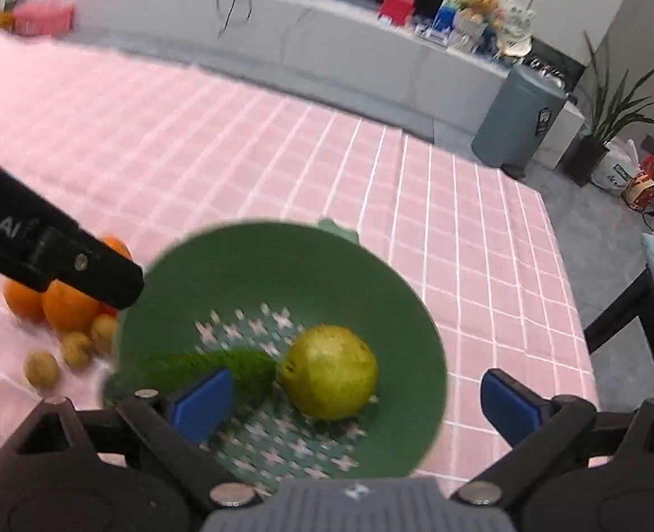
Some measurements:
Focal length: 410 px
Q1. Tell me how far into the scene pixel (107,319) sits, measured from the camera. A rough figure will do.
A1. 273 mm.

Q2. Can the camera see the colander right now? Reply YES or NO.
A2. YES.

Q3. Locate any oranges and estimate the distance from the camera (millimetres). It may not be in the frame, in which case answer absent.
A3. (67,306), 253 mm

Q4. From this vantage point, how far off is pixel (61,407)? A rough figure will do.
A4. 74 mm.

Q5. Give the pixel coordinates of the pear. It may not be in the frame, in which case answer absent.
A5. (330,372)

